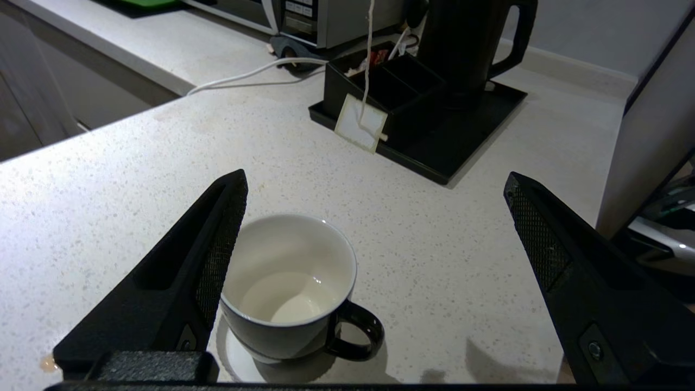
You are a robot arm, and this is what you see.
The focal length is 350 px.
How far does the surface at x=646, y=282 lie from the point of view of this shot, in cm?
around 7.7 centimetres
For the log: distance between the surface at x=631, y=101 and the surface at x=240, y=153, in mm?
around 810 millimetres
